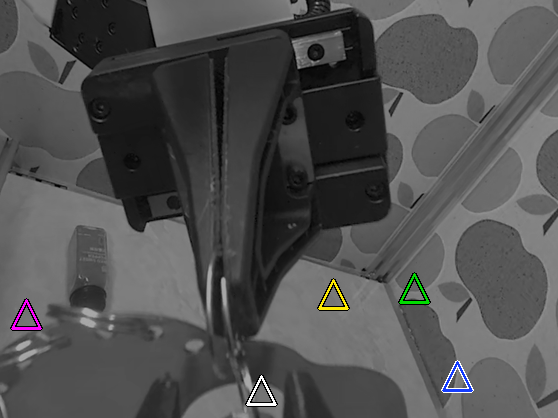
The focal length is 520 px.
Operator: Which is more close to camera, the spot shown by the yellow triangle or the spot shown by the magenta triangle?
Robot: the spot shown by the magenta triangle
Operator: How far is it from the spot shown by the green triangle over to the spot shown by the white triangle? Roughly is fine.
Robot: 772 mm
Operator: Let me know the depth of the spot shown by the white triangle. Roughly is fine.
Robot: 321 mm
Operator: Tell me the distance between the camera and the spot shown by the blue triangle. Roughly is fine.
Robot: 925 mm
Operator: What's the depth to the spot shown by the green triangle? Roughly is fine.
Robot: 1046 mm
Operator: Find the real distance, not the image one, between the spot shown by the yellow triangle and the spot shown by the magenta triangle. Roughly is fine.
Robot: 516 mm
